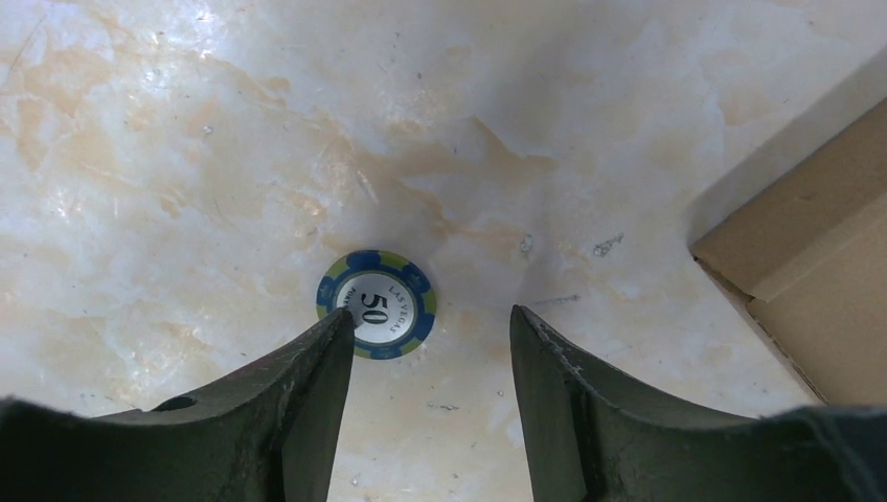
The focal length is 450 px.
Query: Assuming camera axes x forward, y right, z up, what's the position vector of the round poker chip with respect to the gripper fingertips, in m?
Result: (-0.001, -0.019, 0.011)
